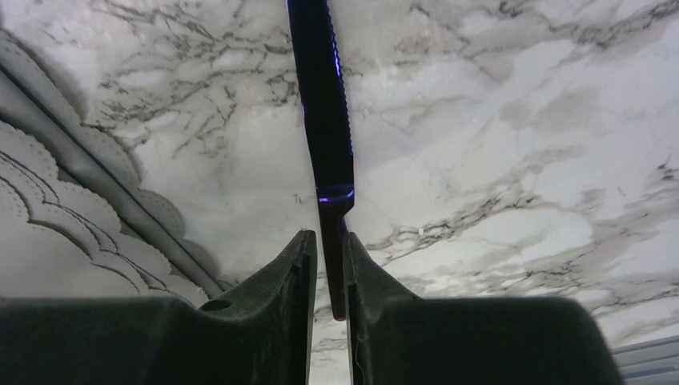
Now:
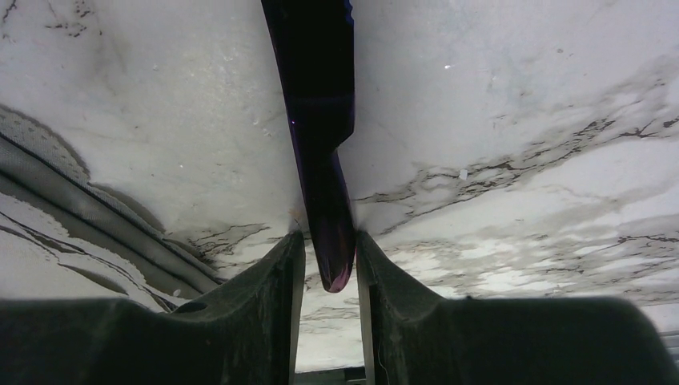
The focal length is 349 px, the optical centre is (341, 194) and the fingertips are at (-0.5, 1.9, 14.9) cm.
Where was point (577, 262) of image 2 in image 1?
[505, 292]
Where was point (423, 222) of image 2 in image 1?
[398, 264]
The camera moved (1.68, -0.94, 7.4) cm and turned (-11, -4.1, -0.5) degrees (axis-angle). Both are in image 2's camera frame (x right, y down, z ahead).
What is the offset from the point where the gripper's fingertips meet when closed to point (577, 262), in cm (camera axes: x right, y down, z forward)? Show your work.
Match in image 1: (505, 292)
Lens distortion: small
Without the rotation = (505, 292) rotated by (11, 4.1, 0.5) degrees = (530, 226)
Shift in x = 530 − 577 = -47 px
Pixels from centre = 530 − 341 = 189 px
Depth = (focal length × move right − pixels from centre × move ahead) ÷ shift = (349 × 1.68 − 189 × 7.4) ÷ (-47) = (586.32 − 1398.6) ÷ (-47) = -812.28 ÷ (-47) = 17.3 cm
Right of the camera ≈ 11.9 cm
Down from the camera ≈ 3.4 cm
Offset = (right, down, depth) − fingertips = (11.9, 3.4, 17.3) − (-0.5, 1.9, 14.9) = (12.4, 1.5, 2.4) cm
If I closed now, would that point be between the fingertips? no
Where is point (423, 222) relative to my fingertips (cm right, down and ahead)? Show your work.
Match in image 1: (398, 264)
Lens distortion: small
Without the rotation = (398, 264) rotated by (11, 4.1, 0.5) degrees = (422, 197)
Shift in y = 197 − 222 = -25 px
Pixels from centre = 197 − 194 = 3 px
Depth = (focal length × move down − pixels from centre × move ahead) ÷ shift = (349 × (-0.94) − 3 × 7.4) ÷ (-25) = (-328.06 − 22.2) ÷ (-25) = -350.26 ÷ (-25) = 14.0 cm
Right of the camera = (x − centre x) × depth ÷ focal length = (423 − 341) × 14.0 ÷ 349 = 3.3 cm
Down from the camera = (y − centre y) × depth ÷ focal length = (222 − 194) × 14.0 ÷ 349 = 1.1 cm
Offset = (right, down, depth) − fingertips = (3.3, 1.1, 14.0) − (-0.5, 1.9, 14.9) = (3.8, -0.8, -0.9) cm
If I closed now, would that point be between the fingertips? maybe
